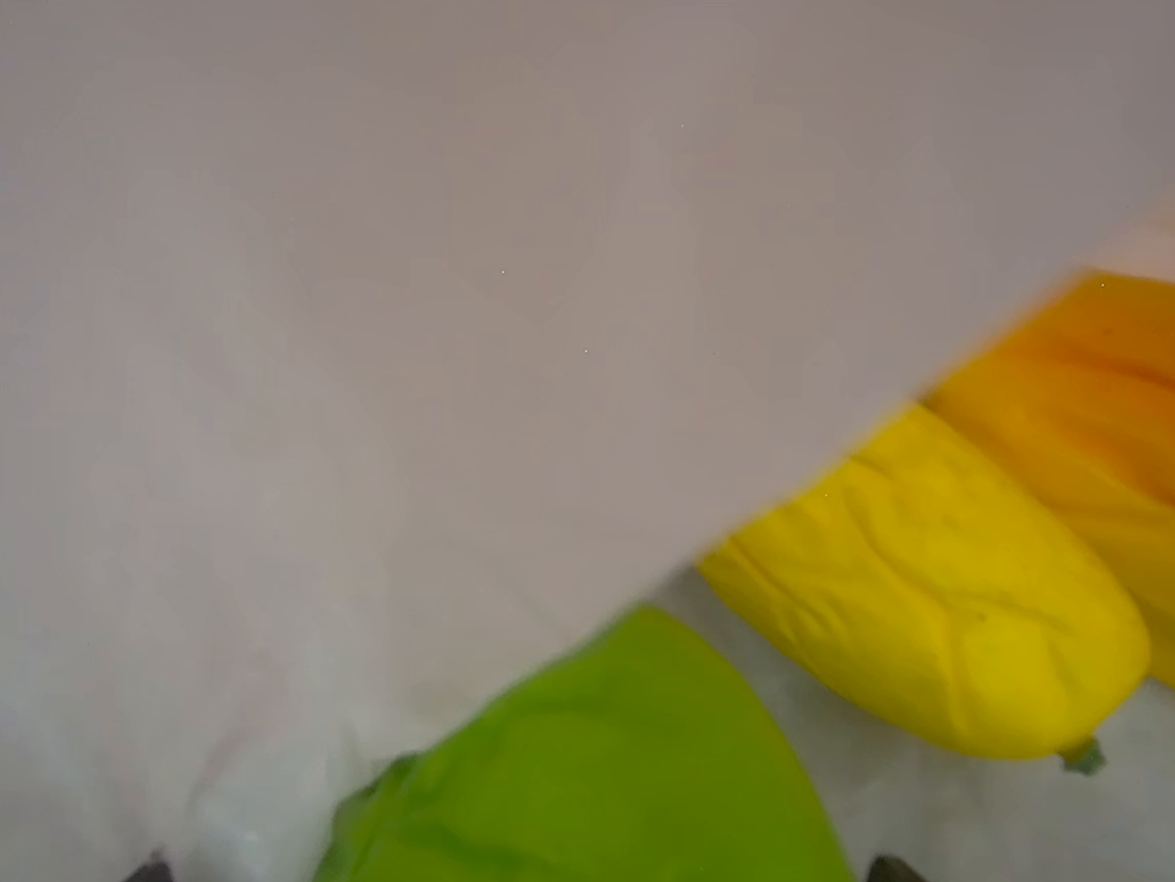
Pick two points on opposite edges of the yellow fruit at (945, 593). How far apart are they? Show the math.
Actual size ~ 4.3 cm
Opposite edges: (852, 700), (1030, 496)
Size in the image = sqrt((1030 - 852)**2 + (700 - 496)**2) = 271 px
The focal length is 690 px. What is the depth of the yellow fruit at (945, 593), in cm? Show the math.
Distance from the camera = focal length * actual size / size in the image = 690 * 4.3 / 271 = 10.9 cm
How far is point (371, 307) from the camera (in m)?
0.20
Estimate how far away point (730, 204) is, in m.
0.20
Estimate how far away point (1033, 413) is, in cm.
11.9
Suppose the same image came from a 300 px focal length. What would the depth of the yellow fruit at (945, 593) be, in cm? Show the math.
Distance from the camera = focal length * actual size / size in the image = 300 * 4.3 / 271 = 4.8 cm
